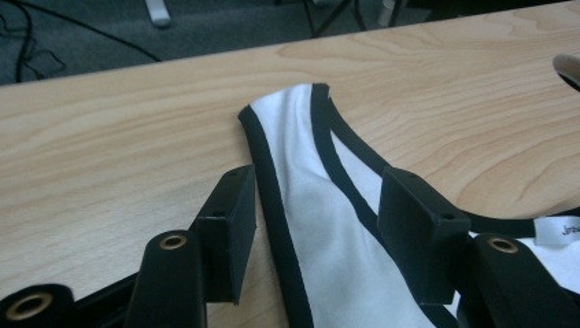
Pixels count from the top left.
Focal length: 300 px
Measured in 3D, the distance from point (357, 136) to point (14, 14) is 155.4 cm.
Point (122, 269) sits 11.2 cm from the camera.
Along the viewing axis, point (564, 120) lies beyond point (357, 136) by 4.3 cm.
